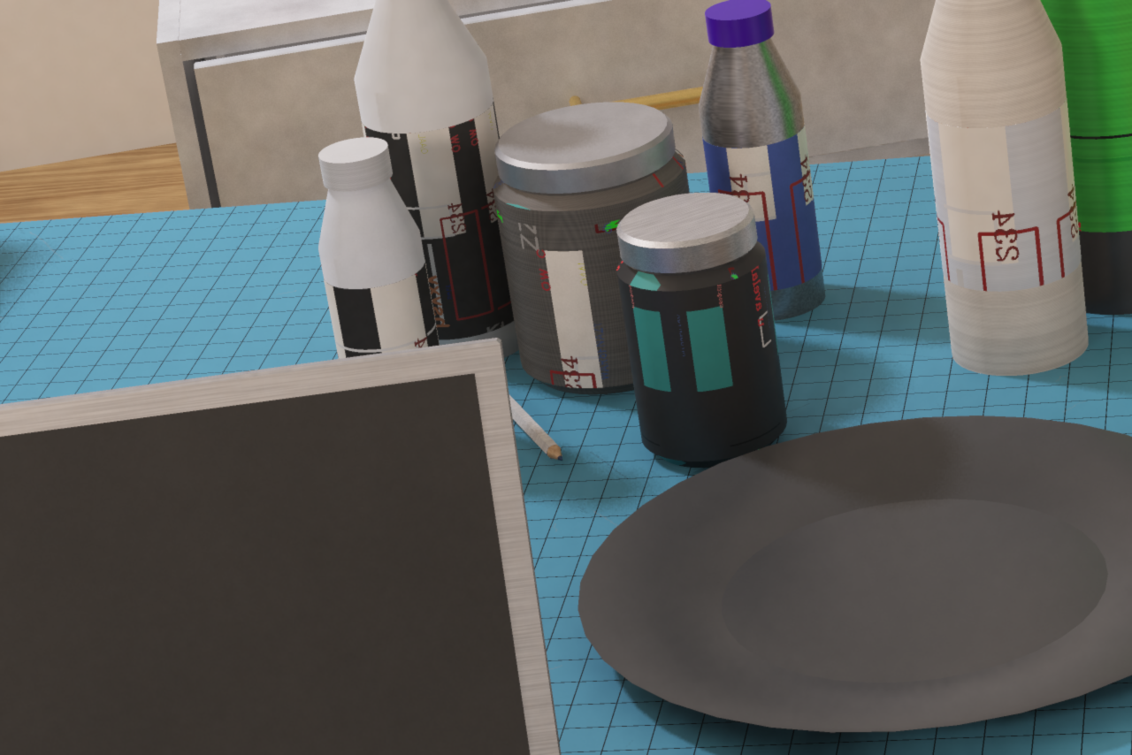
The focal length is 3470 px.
How far is the jar at column 575, row 233 away from the point at column 1039, row 140?
approx. 0.2 m

Does the gap between the lens and the bottle at column 762, row 148 exceed 0.78 m?
yes

What's the distance to the jar at column 575, row 233 from the camera position?
approx. 1.5 m

Say the depth of the point at column 898, row 270.
approx. 1.6 m

i need the depth for the point at column 1039, row 140
approx. 1.5 m

Distance from camera: which is greater, the point at column 921, row 379 or the point at column 501, row 118?
the point at column 501, row 118

